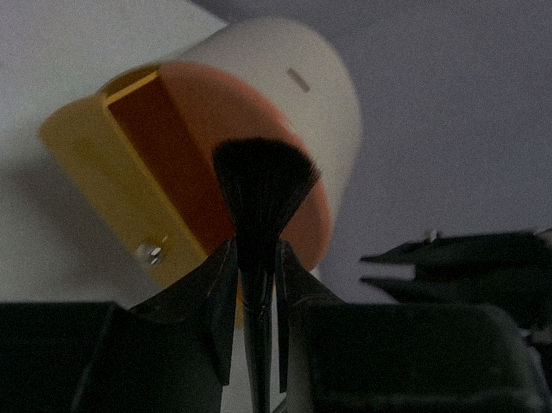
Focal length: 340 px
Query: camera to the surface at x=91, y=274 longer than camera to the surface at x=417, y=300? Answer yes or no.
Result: yes
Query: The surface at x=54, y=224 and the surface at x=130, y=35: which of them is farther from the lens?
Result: the surface at x=130, y=35
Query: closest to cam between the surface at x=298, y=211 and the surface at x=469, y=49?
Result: the surface at x=298, y=211
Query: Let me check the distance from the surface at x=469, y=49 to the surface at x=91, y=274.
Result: about 753 millimetres
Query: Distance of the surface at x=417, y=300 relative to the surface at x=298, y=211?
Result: about 113 millimetres
